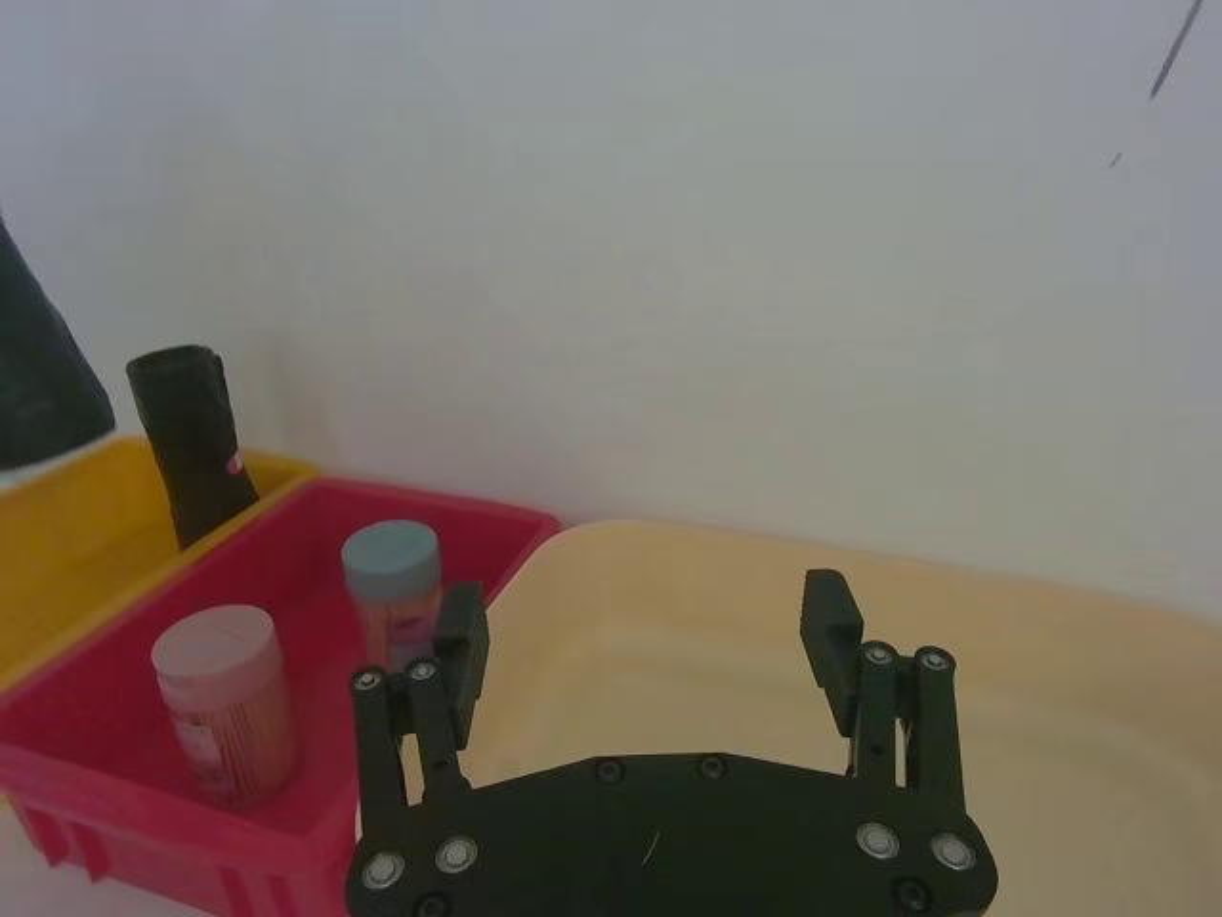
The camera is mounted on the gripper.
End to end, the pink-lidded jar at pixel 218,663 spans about 9.1 cm.
